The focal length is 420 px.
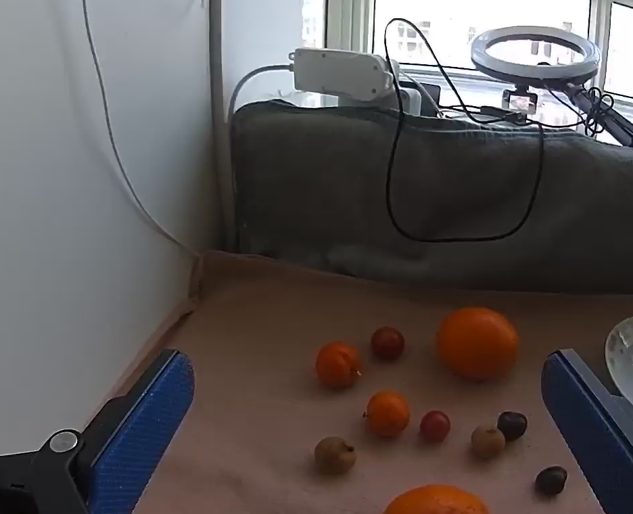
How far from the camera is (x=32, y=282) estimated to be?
0.241 meters

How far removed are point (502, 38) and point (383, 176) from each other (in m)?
0.516

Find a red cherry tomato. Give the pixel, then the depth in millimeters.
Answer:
(388, 342), 374 millimeters

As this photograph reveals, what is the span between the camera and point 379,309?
0.445 meters

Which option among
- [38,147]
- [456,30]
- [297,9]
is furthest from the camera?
[456,30]

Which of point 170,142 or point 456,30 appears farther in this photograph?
point 456,30

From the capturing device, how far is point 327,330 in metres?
0.421

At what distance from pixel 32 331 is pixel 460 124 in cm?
41.3

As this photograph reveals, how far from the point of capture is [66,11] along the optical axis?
217mm

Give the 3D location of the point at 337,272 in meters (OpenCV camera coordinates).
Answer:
(0.025, 0.018, 0.489)

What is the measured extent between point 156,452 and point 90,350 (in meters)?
0.268

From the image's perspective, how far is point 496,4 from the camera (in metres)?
0.908

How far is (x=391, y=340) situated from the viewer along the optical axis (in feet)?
1.230

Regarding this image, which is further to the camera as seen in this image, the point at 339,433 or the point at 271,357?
the point at 271,357

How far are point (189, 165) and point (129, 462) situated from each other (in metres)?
0.385

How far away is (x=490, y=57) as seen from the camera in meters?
0.602

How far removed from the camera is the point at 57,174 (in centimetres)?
25.3

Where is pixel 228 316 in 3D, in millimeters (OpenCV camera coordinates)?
(-96, 64, 440)

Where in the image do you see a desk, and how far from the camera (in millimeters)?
(255, 513), 246 millimeters
